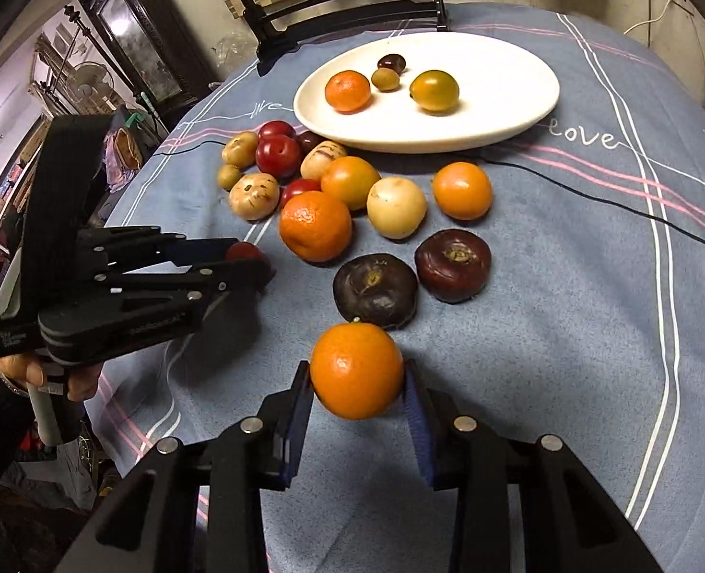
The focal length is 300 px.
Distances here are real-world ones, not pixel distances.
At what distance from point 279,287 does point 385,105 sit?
0.20 m

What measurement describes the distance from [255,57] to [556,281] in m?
0.70

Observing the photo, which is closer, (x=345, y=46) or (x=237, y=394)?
(x=237, y=394)

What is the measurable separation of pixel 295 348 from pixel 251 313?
1.79 inches

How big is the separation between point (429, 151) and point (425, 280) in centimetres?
9.3

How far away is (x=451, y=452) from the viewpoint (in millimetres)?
68

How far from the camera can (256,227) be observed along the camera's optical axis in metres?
0.23

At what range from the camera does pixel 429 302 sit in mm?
157

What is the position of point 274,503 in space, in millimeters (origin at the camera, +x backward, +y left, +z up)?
(-129, 45, -122)

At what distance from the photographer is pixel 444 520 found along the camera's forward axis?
0.10m

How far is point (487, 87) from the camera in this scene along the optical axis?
8.48 inches

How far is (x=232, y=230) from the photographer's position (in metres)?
0.24

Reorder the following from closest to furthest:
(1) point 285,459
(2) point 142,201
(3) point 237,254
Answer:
(1) point 285,459
(3) point 237,254
(2) point 142,201

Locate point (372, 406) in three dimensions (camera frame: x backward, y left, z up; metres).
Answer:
(-0.101, -0.007, -0.044)

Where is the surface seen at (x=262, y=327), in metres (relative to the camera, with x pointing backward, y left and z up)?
(-0.185, 0.059, -0.026)

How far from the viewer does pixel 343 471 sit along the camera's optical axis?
0.13 metres

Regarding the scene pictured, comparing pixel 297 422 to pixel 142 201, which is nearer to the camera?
pixel 297 422

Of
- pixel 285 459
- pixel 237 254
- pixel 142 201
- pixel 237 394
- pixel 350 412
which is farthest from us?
pixel 142 201

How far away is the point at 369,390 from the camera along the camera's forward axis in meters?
0.10

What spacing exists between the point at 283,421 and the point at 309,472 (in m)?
0.08

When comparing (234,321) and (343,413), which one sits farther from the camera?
(234,321)

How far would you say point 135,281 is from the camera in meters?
0.11

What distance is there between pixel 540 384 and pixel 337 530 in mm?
128
